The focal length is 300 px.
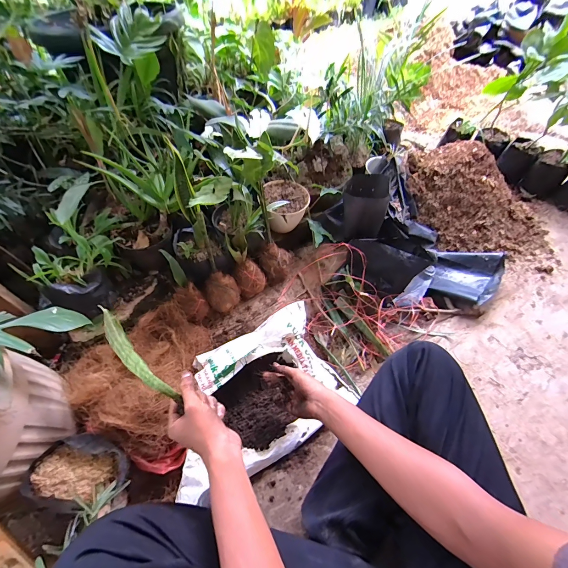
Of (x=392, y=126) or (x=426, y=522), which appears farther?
(x=392, y=126)

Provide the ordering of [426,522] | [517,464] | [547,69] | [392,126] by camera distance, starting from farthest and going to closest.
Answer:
[392,126]
[547,69]
[517,464]
[426,522]

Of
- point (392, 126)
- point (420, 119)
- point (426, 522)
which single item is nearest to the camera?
point (426, 522)

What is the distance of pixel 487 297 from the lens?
791mm

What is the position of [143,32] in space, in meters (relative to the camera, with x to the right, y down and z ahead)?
(-0.228, -0.409, 0.495)

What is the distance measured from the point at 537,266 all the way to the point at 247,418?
94.5 centimetres

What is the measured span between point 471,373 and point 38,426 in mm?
903

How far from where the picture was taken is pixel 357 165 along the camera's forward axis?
1.043 metres

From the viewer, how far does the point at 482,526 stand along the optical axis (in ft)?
1.099

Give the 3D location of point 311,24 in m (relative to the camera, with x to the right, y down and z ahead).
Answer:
(0.122, -1.163, 1.364)

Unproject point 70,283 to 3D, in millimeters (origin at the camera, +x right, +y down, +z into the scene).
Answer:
(-483, -2, 688)

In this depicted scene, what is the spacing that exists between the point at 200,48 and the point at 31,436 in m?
1.380

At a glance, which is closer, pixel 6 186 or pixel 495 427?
pixel 495 427

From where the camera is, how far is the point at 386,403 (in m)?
0.523

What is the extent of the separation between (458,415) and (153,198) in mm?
756

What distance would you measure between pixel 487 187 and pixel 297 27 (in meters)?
1.081

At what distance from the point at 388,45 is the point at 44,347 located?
139.5cm

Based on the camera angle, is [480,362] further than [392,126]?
No

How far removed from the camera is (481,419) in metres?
0.490

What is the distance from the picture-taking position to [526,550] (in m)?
0.290

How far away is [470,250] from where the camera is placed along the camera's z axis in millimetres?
958

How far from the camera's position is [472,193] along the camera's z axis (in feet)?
3.060

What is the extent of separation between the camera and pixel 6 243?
0.965 m
